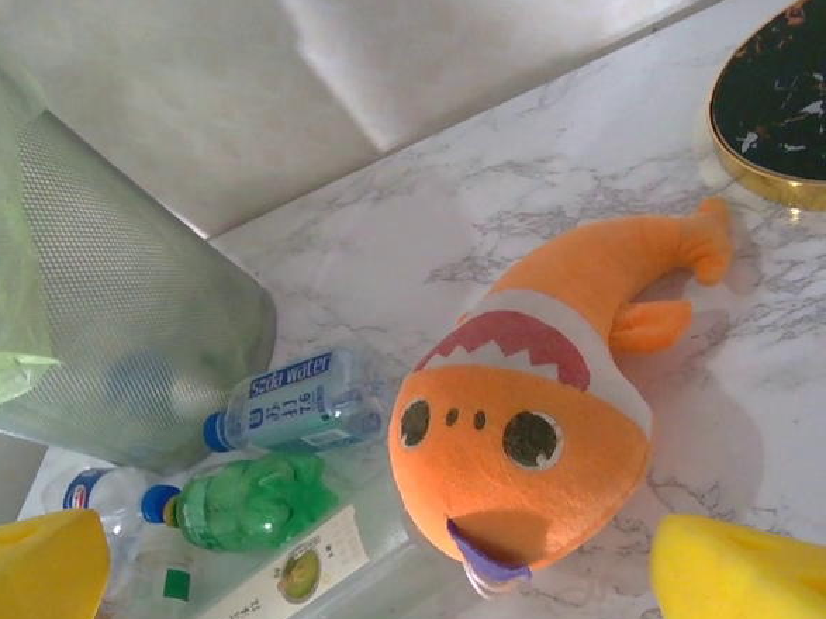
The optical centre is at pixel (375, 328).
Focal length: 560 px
Q: vector from the fingertips to the white label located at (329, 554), camera axes (x right, y down, z forward), in centimetres?
A: (-2.4, 8.0, 19.0)
Q: how far away is the orange fish toy from the gripper's fingertips in x, y and z? use centimetres and camera axes x right, y down, z forward, measuring from the fingertips.
A: (5.8, 0.6, 12.7)
